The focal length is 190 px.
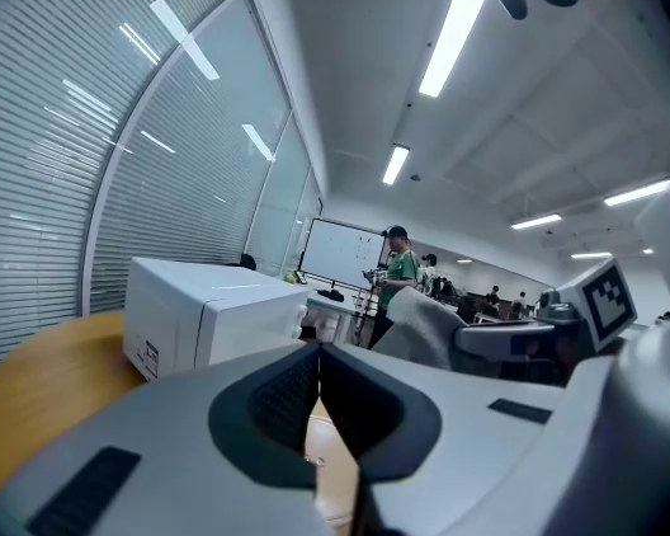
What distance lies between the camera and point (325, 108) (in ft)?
7.239

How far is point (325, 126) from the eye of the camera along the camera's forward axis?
2502 millimetres

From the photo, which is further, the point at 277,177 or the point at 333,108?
the point at 333,108

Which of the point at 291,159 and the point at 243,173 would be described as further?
the point at 291,159

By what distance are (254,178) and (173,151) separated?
0.728 m

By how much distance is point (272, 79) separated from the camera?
37.10 inches

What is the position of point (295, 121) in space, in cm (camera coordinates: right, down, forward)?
(-36.6, -143.4, 154.4)

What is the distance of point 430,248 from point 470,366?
15.286ft

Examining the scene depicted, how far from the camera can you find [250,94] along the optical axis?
83.0 centimetres

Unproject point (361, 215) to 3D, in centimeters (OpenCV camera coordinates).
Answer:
(60.5, -119.6, 426.9)

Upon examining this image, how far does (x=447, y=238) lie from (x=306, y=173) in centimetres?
351.7

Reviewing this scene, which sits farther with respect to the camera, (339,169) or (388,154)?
(339,169)

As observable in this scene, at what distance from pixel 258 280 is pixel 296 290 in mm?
118

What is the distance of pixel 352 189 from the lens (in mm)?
4257

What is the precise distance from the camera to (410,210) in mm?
4187

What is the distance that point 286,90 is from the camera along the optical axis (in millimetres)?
1150

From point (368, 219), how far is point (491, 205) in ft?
10.444

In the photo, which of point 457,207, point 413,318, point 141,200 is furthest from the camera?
point 457,207

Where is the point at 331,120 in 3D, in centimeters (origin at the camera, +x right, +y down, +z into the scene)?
(-0.5, -240.4, 262.1)

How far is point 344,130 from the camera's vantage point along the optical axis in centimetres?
280.6

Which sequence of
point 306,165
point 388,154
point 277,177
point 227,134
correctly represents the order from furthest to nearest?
1. point 388,154
2. point 306,165
3. point 277,177
4. point 227,134

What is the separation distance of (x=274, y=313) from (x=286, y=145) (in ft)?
5.617

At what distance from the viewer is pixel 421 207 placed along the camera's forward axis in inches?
163.86
